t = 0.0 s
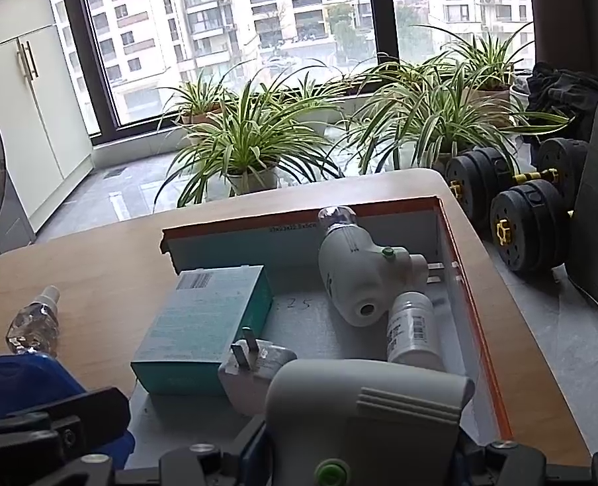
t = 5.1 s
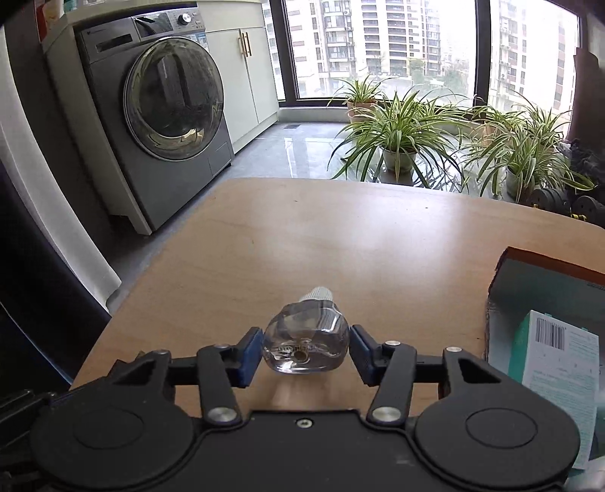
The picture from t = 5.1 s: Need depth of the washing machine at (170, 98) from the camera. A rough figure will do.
78 centimetres.
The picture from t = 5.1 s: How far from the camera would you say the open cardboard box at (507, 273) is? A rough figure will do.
17 centimetres.
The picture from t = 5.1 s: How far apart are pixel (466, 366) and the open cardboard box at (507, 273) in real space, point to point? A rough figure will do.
14 centimetres.
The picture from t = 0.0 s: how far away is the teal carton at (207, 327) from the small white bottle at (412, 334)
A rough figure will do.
13 centimetres.
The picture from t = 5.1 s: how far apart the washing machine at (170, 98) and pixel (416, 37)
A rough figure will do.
131 centimetres.
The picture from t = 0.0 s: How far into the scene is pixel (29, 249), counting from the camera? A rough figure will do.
56 centimetres.
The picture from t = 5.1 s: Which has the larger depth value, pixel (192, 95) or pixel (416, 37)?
Pixel (416, 37).
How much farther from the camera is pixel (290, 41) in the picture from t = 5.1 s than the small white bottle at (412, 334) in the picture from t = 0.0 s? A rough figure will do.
107 centimetres.
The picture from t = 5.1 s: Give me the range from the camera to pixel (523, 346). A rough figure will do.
13 centimetres.
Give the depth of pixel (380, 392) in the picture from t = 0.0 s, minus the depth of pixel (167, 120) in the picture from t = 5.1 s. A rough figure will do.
-70 centimetres.
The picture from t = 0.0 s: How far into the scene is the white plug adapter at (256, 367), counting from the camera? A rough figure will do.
25 centimetres.
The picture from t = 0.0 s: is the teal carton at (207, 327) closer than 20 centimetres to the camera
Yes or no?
No.
